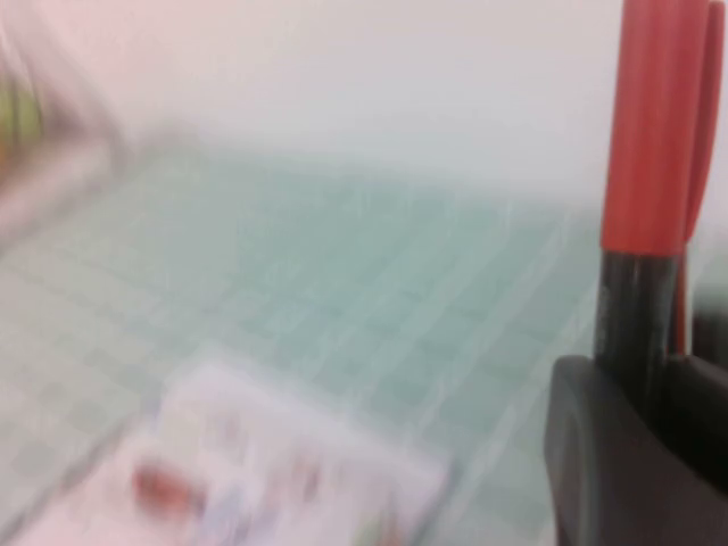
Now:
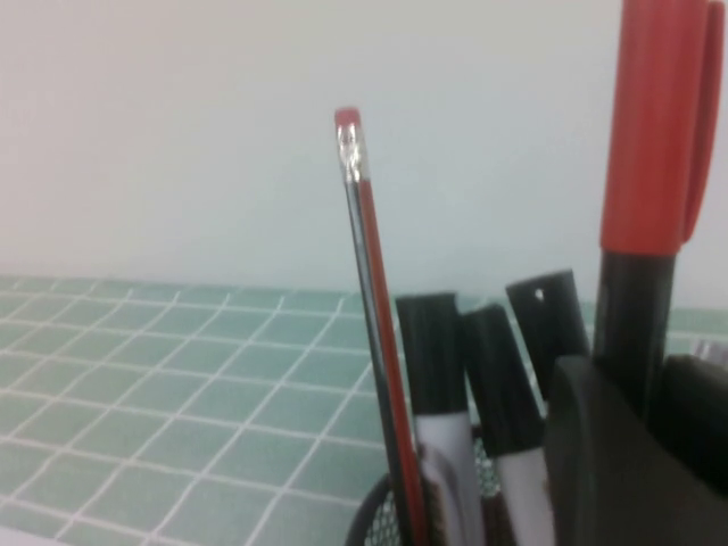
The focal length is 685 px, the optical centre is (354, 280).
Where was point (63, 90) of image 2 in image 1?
[320, 34]
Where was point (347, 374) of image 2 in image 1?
[559, 322]
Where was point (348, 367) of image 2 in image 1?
[560, 316]
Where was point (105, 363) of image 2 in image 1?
[344, 280]
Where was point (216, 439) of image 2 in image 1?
[446, 364]
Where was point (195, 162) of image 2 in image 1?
[430, 108]
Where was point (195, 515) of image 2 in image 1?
[434, 426]
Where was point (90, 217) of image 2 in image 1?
[327, 145]
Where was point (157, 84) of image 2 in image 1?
[407, 37]
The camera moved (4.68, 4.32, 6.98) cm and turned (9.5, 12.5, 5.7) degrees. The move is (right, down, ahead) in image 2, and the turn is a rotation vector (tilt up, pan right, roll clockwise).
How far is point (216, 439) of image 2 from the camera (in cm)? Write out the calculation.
In image 1: (446, 364)
Lens distortion: small
Without the rotation = (446, 364) rotated by (-9.5, -12.5, -5.7) degrees = (310, 480)
Shift in x = 310 - 216 = 94 px
Pixels from centre = 310 - 354 = -44 px
Depth = (focal length * move right - pixels from centre * move ahead) / shift = (685 * 4.68 - (-44) * 6.98) / 94 = (3205.8 - (-307.12)) / 94 = 3512.92 / 94 = 37.4 cm
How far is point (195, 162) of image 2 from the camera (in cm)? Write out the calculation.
In image 1: (430, 108)
Lens distortion: small
Without the rotation = (430, 108) rotated by (-9.5, -12.5, -5.7) degrees = (268, 226)
Shift in x = 268 - 195 = 73 px
Pixels from centre = 268 - 354 = -86 px
Depth = (focal length * move right - pixels from centre * move ahead) / shift = (685 * 4.68 - (-86) * 6.98) / 73 = (3205.8 - (-600.28)) / 73 = 3806.08 / 73 = 52.1 cm
